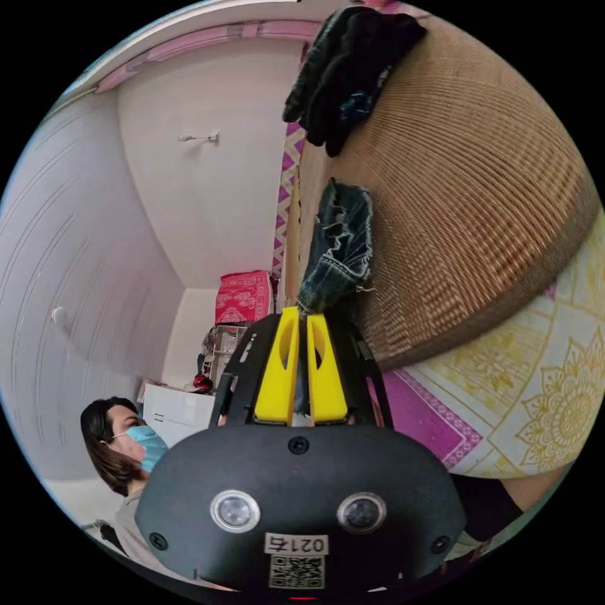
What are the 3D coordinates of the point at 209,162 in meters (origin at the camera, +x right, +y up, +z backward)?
(-1.289, 1.942, -1.700)

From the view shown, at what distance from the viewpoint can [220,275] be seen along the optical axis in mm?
3909

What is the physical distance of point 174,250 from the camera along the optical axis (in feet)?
10.189

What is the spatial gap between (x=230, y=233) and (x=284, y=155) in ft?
5.466

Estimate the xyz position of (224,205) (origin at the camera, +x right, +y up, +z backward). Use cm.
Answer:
(-126.9, 160.9, -235.0)

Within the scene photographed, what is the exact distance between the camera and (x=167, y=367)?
3.537 metres

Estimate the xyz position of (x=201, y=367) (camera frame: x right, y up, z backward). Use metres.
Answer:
(-2.293, -1.298, -3.433)

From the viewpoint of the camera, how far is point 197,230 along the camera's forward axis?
2.737 m

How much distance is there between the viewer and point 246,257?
3.435 metres

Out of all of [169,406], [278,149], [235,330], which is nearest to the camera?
[278,149]

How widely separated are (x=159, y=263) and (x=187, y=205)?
1.692 m

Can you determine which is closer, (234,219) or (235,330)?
(234,219)

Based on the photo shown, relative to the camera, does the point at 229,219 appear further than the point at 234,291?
No

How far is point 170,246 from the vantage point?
298.5 centimetres

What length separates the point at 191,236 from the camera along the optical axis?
2.821m

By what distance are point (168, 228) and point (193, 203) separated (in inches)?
35.10

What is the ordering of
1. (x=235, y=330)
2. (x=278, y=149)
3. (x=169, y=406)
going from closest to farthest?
(x=278, y=149)
(x=169, y=406)
(x=235, y=330)

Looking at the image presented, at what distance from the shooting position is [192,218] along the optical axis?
2484 millimetres

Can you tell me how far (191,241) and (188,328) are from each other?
2.158 meters

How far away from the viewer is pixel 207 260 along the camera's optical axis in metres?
3.444

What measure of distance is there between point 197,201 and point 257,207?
1003mm

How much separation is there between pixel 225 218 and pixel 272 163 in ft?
4.051

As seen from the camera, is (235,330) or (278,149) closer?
(278,149)
